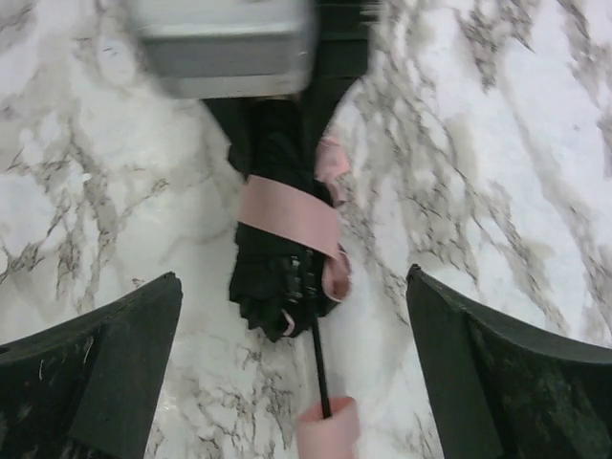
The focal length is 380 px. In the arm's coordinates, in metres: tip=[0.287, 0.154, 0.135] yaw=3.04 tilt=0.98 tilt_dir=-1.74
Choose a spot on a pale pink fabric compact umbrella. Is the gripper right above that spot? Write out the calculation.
Pale pink fabric compact umbrella: at (274, 207)
Spot straight below the gripper: (287, 278)
Error right in the picture ≈ -0.006 m
Error up in the picture ≈ 0.041 m
Picture right, in the arm's axes = (cos(yaw), sin(yaw)) = (cos(3.04), sin(3.04)) = (-0.995, 0.101)
Picture up, in the arm's axes = (-sin(yaw), cos(yaw)) = (-0.101, -0.995)
Move = error right × picture right + error up × picture up = -0.006 × (-0.995, 0.101) + 0.041 × (-0.101, -0.995) = (0.002, -0.041) m
Goal = tip + move = (0.287, 0.154) + (0.002, -0.041) = (0.289, 0.113) m
Distance to move = √(0.002² + (-0.041)²) = 0.041 m
Lined up (within 0.02 m)? 0.041 ≥ 0.02, so no
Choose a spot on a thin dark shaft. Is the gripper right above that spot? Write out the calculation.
Thin dark shaft: at (326, 406)
Spot straight below the gripper: (287, 278)
Error right in the picture ≈ 0.027 m
Error up in the picture ≈ -0.086 m
Picture right, in the arm's axes = (cos(yaw), sin(yaw)) = (cos(3.04), sin(3.04)) = (-0.995, 0.101)
Picture up, in the arm's axes = (-sin(yaw), cos(yaw)) = (-0.101, -0.995)
Move = error right × picture right + error up × picture up = 0.027 × (-0.995, 0.101) + (-0.086) × (-0.101, -0.995) = (-0.018, 0.088) m
Goal = tip + move = (0.287, 0.154) + (-0.018, 0.088) = (0.269, 0.242) m
Distance to move = √((-0.018)² + 0.088²) = 0.090 m
Lined up (within 0.02 m)? 0.090 ≥ 0.02, so no
